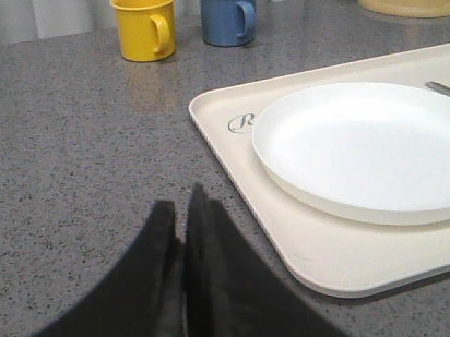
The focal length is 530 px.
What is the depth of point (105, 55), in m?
0.668
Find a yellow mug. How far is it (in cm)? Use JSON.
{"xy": [142, 10], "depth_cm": 59.9}
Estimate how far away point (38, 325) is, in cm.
29.9
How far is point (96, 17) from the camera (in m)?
0.758
